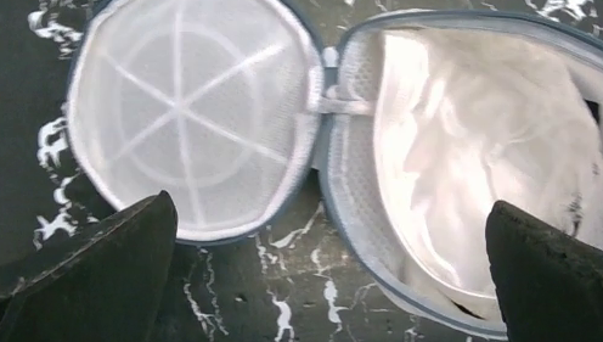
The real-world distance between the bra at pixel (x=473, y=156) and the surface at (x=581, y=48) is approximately three inches.
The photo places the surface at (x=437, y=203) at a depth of ten inches.
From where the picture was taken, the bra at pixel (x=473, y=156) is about eleven inches away.
